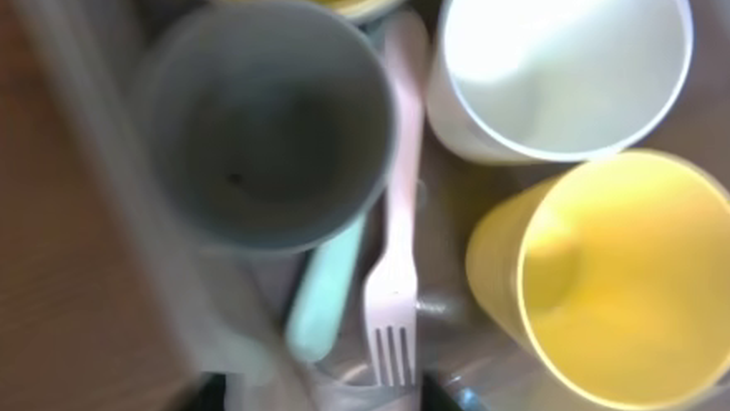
Measured from the camera, the surface at (705, 206) is 17.7 centimeters away.
Measured in 3D, the distance from the surface at (629, 378) to the surface at (145, 280) is 19.3 centimeters.
Of the surface at (375, 164) and the surface at (163, 328), the shallower in depth is the surface at (375, 164).
Judging by eye, the surface at (264, 234) is 16.0 centimeters from the camera.
